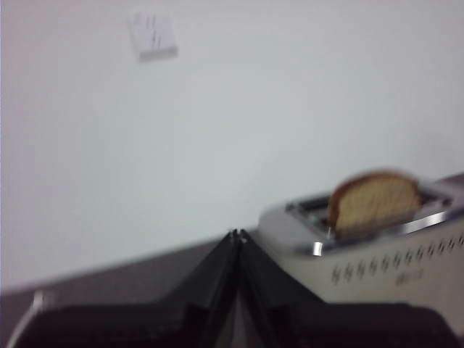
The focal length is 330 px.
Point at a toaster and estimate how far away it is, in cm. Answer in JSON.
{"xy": [408, 261], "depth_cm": 34.4}
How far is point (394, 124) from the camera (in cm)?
86.0
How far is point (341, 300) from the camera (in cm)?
34.2
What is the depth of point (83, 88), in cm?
73.1
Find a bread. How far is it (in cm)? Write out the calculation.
Location: (374, 197)
Opposite edges: (329, 214), (416, 182)
Apparent size = √((416 - 329)² + (214 - 182)²) = 93 px
True size ≈ 10.0 cm
Depth = focal length · true size / apparent size = 330 · 10.0 / 93 = 35.5 cm
